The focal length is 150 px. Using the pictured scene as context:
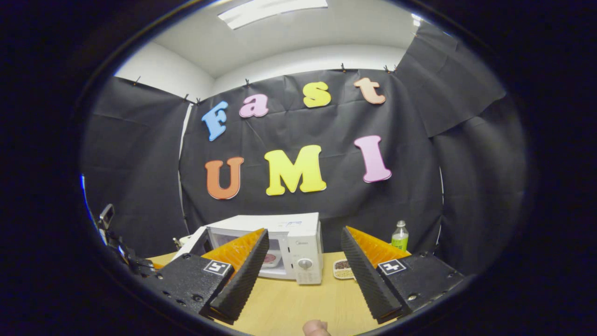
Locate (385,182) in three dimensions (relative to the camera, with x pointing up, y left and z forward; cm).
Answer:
(-6.9, -47.0, 72.3)

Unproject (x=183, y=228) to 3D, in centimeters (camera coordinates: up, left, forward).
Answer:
(-45.7, 81.1, 73.2)

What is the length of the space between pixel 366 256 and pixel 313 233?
32.1 centimetres

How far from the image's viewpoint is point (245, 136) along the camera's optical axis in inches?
36.99

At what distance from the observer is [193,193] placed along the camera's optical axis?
83.4 cm

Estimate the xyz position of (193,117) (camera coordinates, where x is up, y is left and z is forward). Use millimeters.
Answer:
(517, 896, 953)

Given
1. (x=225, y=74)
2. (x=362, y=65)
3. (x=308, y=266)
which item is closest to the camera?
(x=308, y=266)

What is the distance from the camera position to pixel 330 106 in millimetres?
885

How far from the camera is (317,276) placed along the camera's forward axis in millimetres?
359

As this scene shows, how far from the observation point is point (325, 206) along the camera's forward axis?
77.5 cm

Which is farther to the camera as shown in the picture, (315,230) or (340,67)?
(340,67)

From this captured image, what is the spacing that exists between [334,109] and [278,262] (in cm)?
99.9

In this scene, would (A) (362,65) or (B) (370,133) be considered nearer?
(B) (370,133)

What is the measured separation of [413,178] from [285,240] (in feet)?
2.54

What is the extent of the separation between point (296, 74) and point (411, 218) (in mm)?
1410

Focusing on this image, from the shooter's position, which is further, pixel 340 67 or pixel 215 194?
pixel 340 67

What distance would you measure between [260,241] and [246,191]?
81.1 centimetres

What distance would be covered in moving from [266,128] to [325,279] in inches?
39.08

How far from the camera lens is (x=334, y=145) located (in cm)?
84.1

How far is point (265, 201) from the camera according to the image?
0.85m

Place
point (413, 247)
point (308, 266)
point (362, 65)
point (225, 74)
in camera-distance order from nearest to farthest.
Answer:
point (308, 266) → point (413, 247) → point (362, 65) → point (225, 74)

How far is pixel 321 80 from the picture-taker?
928 millimetres

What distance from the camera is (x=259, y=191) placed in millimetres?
865
